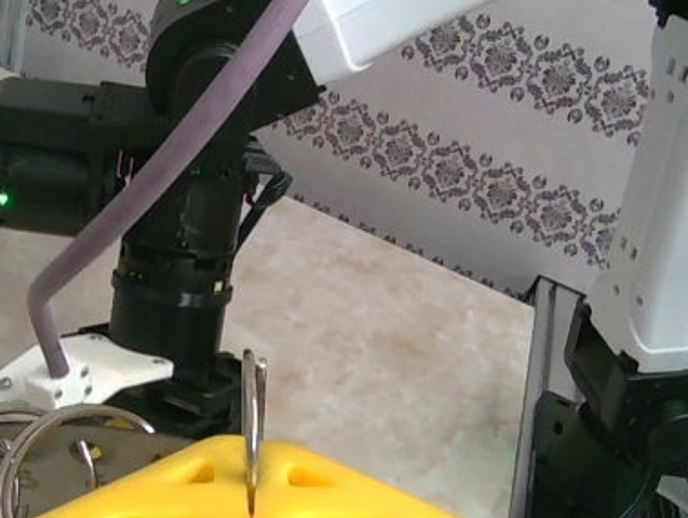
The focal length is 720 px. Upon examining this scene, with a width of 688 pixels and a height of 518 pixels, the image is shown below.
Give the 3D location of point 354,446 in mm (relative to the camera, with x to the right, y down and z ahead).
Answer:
(6, 129, 507)

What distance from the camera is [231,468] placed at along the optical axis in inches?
3.26

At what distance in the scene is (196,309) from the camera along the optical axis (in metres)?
0.330

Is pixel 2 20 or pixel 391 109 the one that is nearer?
pixel 391 109

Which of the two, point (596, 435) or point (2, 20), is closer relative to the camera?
point (596, 435)

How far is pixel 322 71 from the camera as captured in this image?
292 mm

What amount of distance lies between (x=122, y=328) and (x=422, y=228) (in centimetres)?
54.2

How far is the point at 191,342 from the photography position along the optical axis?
1.092ft

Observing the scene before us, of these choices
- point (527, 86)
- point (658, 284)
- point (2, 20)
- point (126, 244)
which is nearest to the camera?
point (126, 244)

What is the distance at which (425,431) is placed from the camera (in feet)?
1.790

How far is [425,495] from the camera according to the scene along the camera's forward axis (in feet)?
1.618

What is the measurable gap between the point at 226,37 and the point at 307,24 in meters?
0.033

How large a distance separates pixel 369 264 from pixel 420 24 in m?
0.437

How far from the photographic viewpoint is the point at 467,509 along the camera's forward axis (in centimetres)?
49.6

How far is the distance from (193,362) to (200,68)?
142 millimetres

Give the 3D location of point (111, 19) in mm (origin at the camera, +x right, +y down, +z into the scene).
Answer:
(-285, -296, 837)

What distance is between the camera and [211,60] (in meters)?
0.266
